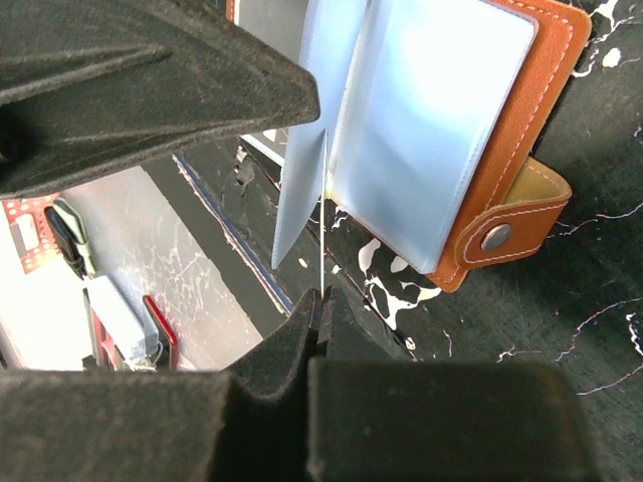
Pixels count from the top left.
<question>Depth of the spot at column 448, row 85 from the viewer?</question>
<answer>13.3 cm</answer>
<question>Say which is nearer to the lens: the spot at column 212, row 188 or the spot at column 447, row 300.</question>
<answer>The spot at column 447, row 300</answer>
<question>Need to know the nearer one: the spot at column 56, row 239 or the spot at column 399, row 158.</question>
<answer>The spot at column 399, row 158</answer>
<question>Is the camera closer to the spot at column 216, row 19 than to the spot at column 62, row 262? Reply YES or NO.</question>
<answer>YES</answer>
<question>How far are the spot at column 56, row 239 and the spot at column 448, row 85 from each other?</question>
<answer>71.0 cm</answer>
